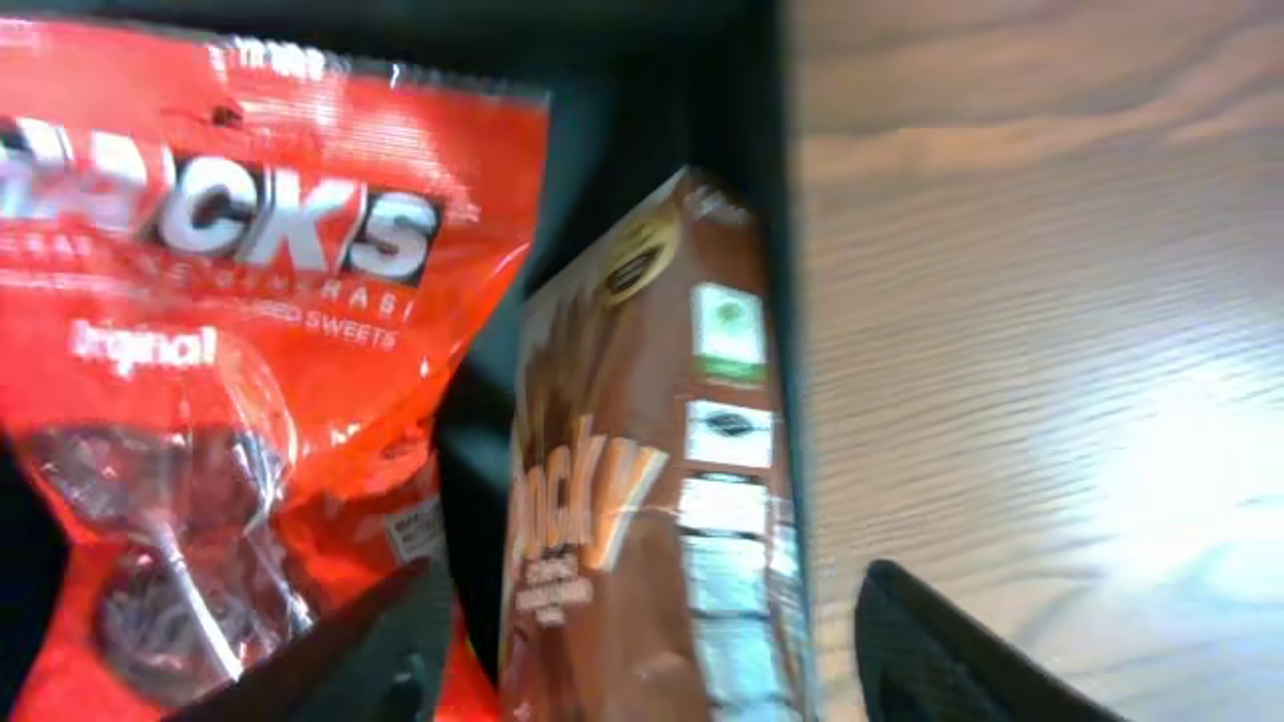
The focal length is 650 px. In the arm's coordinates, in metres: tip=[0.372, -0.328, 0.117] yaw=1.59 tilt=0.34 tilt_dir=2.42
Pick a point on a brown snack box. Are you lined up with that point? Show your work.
Brown snack box: at (653, 582)
Where the gripper would land: (605, 506)
Gap right in the image: about 0.007 m
Gap up in the image: about -0.011 m
Image right, in the arm's axes = (cos(yaw), sin(yaw)) = (cos(1.59), sin(1.59)) = (-0.019, 1.000)
Image up, in the arm's axes = (-sin(yaw), cos(yaw)) = (-1.000, -0.019)
Move = gap right * image right + gap up * image up = 0.007 * (-0.019, 1.000) + (-0.011) * (-1.000, -0.019) = (0.011, 0.007) m
New position = tip + move = (0.372, -0.328) + (0.011, 0.007) = (0.383, -0.321) m
Distance to move = sqrt(0.011^2 + 0.007^2) = 0.013 m
Lined up (within 0.02 m)? 0.013 < 0.02, so yes
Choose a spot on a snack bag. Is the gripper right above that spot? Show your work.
Snack bag: at (269, 199)
Where the gripper would land: (605, 506)
Gap right in the image: about -0.061 m
Gap up in the image: about 0.056 m
Image right, in the arm's axes = (cos(yaw), sin(yaw)) = (cos(1.59), sin(1.59)) = (-0.019, 1.000)
Image up, in the arm's axes = (-sin(yaw), cos(yaw)) = (-1.000, -0.019)
Move = gap right * image right + gap up * image up = -0.061 * (-0.019, 1.000) + 0.056 * (-1.000, -0.019) = (-0.055, -0.062) m
New position = tip + move = (0.372, -0.328) + (-0.055, -0.062) = (0.317, -0.390) m
Distance to move = sqrt((-0.055)^2 + (-0.062)^2) = 0.083 m
Lined up (within 0.02 m)? 0.083 >= 0.02, so no
